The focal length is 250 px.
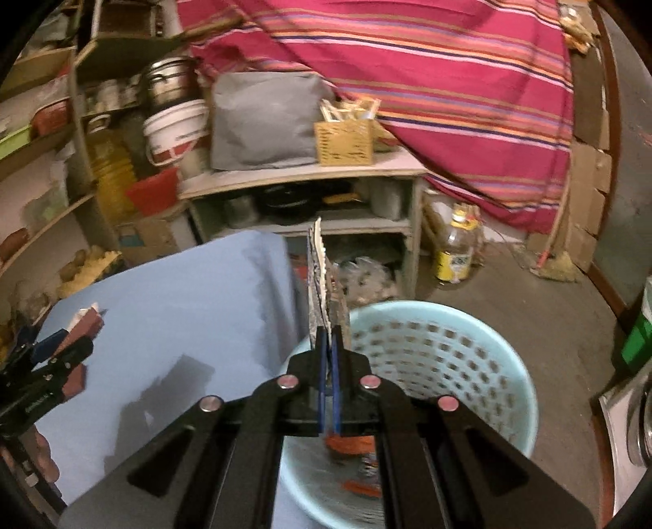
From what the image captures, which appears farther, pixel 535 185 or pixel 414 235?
pixel 535 185

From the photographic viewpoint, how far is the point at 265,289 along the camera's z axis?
363 millimetres

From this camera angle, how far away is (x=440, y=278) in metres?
0.961

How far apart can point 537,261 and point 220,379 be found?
1.473 meters

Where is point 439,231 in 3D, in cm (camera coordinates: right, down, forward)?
(45.7, -14.6, 93.7)

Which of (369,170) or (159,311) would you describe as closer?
(159,311)

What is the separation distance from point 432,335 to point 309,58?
3.265ft

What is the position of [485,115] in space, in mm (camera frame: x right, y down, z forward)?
(636, -612, 717)

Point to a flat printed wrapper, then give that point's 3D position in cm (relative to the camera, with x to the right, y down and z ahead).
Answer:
[321, 280], at (-0.3, 0.7, 13.4)

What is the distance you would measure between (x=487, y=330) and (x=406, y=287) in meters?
0.662

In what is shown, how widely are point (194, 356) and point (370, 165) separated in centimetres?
59.6

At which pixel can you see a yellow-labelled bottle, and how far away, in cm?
[456,247], 88.2 cm

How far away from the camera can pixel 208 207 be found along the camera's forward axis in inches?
32.10

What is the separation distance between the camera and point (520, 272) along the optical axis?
985 mm

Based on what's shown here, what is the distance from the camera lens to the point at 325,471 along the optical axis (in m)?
0.230

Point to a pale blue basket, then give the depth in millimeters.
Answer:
(468, 338), 243 millimeters

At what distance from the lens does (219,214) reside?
2.857 ft

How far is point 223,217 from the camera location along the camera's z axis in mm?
889

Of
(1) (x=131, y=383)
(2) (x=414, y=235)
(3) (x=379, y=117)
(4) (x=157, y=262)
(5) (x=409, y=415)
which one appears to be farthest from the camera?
(3) (x=379, y=117)

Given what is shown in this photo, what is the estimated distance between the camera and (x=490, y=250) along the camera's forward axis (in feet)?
3.793
